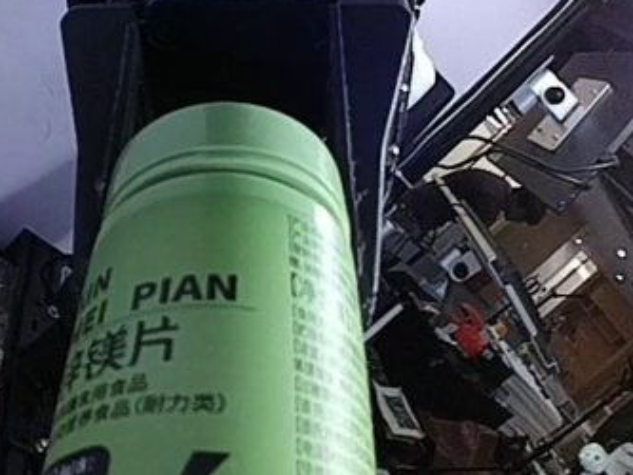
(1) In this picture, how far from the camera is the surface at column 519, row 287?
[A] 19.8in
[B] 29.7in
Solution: [B]
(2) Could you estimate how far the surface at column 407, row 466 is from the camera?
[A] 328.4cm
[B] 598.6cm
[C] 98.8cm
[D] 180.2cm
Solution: [A]
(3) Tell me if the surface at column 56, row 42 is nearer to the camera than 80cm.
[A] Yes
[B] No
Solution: [A]
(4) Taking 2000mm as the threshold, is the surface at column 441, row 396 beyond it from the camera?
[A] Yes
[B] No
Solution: [A]
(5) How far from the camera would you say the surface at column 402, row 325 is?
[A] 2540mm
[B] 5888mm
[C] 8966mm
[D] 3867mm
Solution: [D]
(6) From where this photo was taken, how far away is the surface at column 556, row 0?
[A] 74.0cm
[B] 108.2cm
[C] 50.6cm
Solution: [A]
